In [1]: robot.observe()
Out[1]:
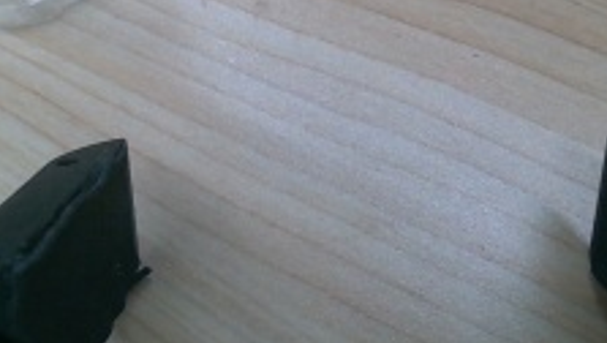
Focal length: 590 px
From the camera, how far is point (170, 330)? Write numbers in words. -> ten centimetres
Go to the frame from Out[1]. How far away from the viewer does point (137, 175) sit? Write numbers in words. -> eleven centimetres
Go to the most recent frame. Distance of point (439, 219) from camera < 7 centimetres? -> no
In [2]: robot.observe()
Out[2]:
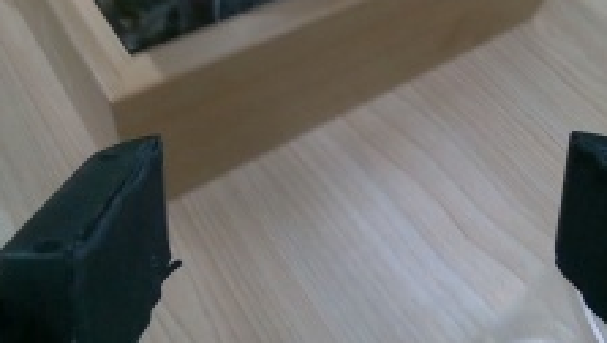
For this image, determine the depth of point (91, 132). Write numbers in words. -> twenty-three centimetres
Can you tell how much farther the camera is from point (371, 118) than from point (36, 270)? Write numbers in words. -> twenty centimetres
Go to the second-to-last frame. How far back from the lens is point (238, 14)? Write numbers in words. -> thirteen centimetres
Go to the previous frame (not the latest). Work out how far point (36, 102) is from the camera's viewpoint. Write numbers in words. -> twelve centimetres
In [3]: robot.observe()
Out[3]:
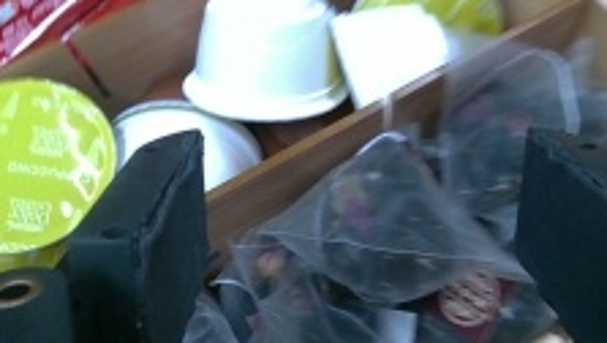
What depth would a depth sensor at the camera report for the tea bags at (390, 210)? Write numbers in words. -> fifteen centimetres
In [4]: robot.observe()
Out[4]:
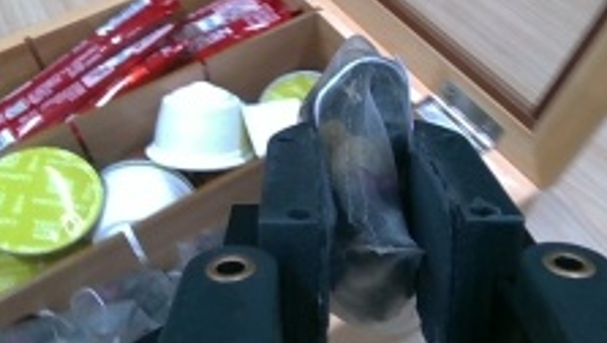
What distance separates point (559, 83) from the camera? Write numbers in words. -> twenty-three centimetres
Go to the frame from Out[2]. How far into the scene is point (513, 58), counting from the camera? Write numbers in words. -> twenty-nine centimetres
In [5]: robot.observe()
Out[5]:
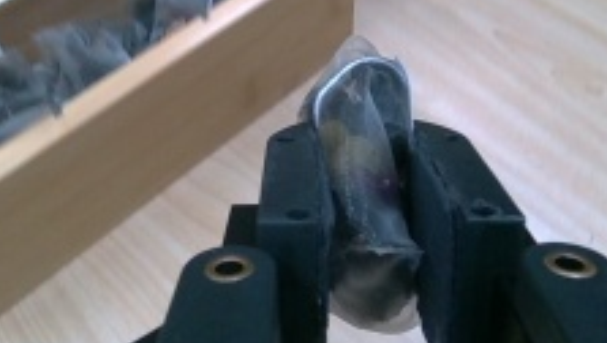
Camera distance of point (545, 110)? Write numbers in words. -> thirty centimetres
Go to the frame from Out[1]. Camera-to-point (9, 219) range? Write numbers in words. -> seven centimetres
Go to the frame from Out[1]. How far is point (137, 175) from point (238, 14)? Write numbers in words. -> four centimetres
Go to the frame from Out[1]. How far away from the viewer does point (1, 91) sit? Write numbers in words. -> twelve centimetres
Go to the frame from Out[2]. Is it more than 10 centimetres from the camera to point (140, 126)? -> yes
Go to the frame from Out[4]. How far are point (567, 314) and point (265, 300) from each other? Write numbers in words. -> three centimetres
